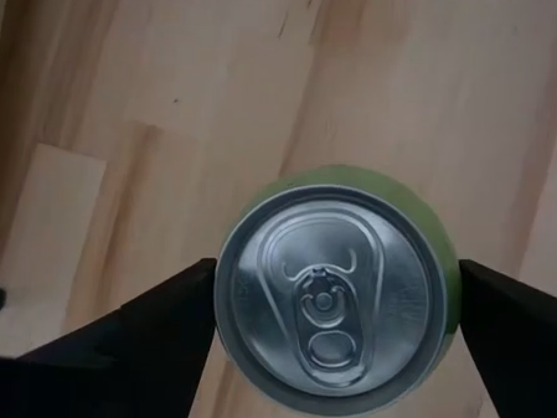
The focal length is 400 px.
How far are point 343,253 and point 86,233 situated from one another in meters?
0.178

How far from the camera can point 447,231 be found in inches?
8.19

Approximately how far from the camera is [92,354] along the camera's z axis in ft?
0.199

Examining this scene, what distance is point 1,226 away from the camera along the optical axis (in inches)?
8.90

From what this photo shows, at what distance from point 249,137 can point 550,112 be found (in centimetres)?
16.2

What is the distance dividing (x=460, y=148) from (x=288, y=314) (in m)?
0.161

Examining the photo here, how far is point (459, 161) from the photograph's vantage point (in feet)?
0.685

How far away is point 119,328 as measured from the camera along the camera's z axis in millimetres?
69

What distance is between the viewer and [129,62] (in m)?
0.223

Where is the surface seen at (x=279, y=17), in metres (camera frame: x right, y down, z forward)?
(0.001, -0.104, 0.218)

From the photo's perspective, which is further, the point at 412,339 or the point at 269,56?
the point at 269,56

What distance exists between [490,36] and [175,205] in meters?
0.193

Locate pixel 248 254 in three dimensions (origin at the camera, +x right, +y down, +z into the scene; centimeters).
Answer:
(-0.7, 1.1, 9.5)

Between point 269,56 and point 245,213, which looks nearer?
point 245,213

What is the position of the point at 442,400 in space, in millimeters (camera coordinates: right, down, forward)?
(86, 101, 206)

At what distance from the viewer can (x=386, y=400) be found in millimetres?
90

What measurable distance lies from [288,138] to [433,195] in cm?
8.3

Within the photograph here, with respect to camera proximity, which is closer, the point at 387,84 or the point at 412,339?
the point at 412,339

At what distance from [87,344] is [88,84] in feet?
0.651

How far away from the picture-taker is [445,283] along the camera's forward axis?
86 mm

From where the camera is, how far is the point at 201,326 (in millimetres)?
92
